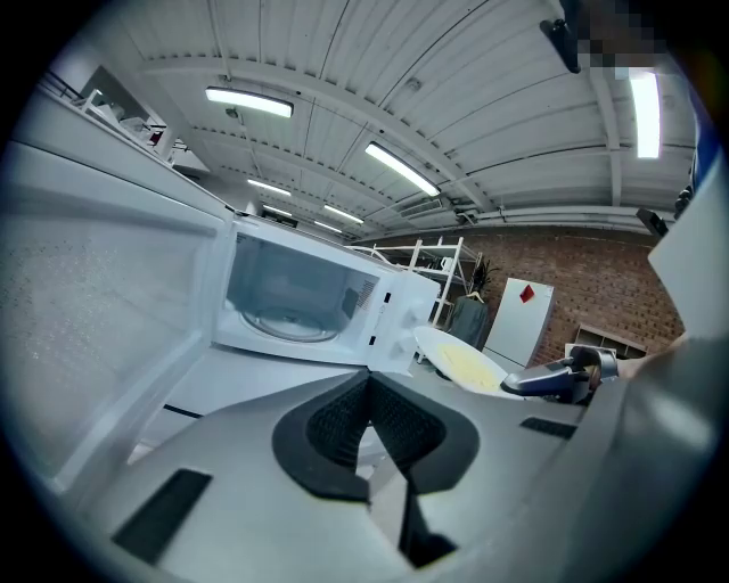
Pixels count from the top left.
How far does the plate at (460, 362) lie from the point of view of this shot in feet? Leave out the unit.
0.6

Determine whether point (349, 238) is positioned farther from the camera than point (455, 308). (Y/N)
Y

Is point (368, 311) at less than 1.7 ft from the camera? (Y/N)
Y

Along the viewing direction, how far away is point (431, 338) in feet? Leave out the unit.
0.6

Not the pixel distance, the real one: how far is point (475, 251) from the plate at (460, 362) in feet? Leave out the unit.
10.0

